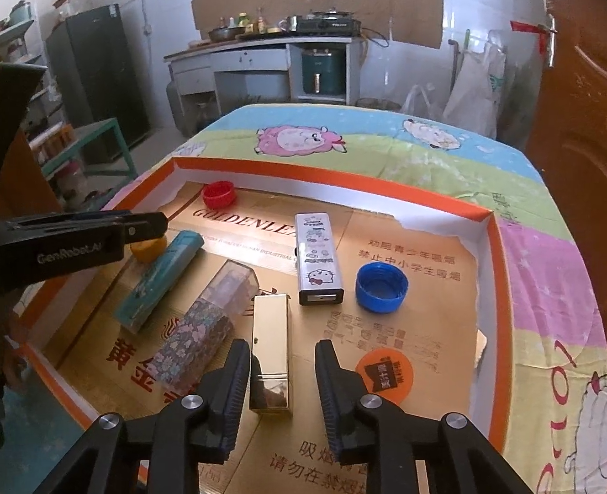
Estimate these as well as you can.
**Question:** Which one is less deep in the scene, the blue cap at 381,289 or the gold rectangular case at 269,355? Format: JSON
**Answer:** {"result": "gold rectangular case"}

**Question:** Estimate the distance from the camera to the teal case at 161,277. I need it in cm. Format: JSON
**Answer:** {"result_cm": 16.8}

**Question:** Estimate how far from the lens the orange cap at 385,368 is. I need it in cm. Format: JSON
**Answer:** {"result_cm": 12.0}

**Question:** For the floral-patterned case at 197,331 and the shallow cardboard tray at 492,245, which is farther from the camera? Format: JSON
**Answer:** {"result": "shallow cardboard tray"}

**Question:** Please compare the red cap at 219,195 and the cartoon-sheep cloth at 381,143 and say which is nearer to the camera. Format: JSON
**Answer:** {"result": "red cap"}

